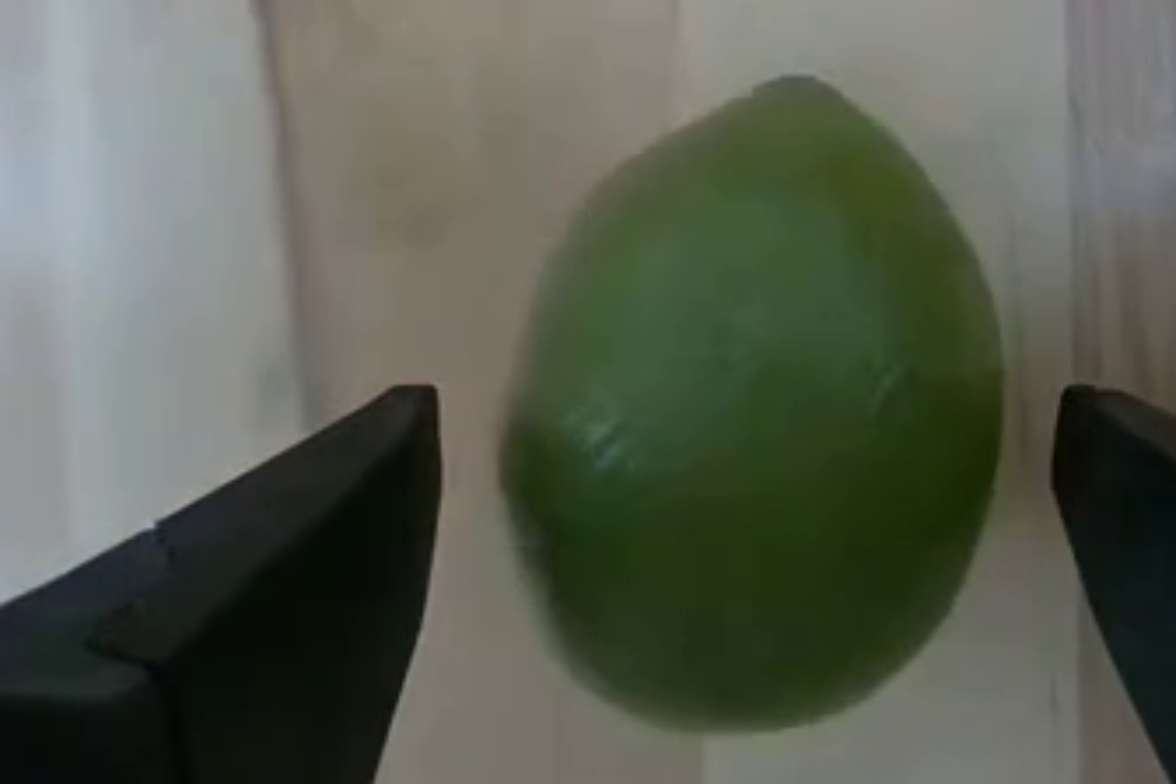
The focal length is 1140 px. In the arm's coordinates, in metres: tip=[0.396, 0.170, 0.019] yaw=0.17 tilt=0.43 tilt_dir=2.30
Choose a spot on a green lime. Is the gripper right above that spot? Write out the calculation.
Green lime: pixel (754, 407)
Spot straight below the gripper: (755, 431)
Error right in the picture: about 0.003 m
Error up in the picture: about 0.004 m
Picture right, in the arm's axes = (cos(yaw), sin(yaw)) = (cos(0.17), sin(0.17)) = (0.986, 0.169)
Picture up, in the arm's axes = (-sin(yaw), cos(yaw)) = (-0.169, 0.986)
Move = error right * picture right + error up * picture up = 0.003 * (0.986, 0.169) + 0.004 * (-0.169, 0.986) = (0.002, 0.004) m
Goal = tip + move = (0.396, 0.170) + (0.002, 0.004) = (0.398, 0.174) m
Length of the move = sqrt(0.002^2 + 0.004^2) = 0.004 m
Lined up (within 0.02 m)? 0.004 < 0.02, so yes
